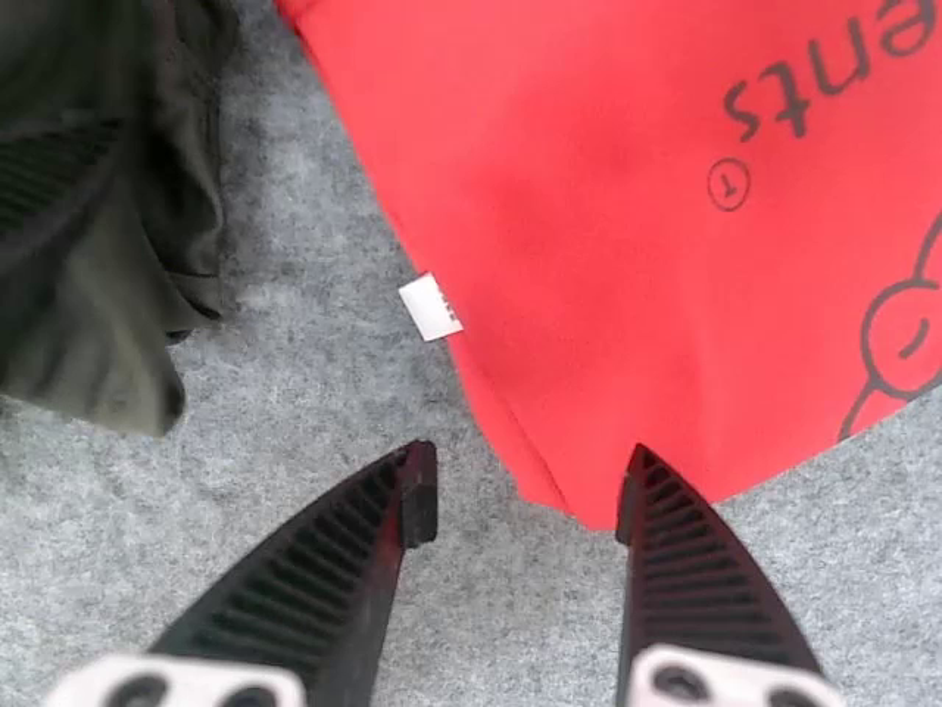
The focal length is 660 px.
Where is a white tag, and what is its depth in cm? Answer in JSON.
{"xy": [430, 308], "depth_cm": 15.0}
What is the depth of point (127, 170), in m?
0.15
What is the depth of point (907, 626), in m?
0.23
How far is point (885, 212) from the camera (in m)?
0.15
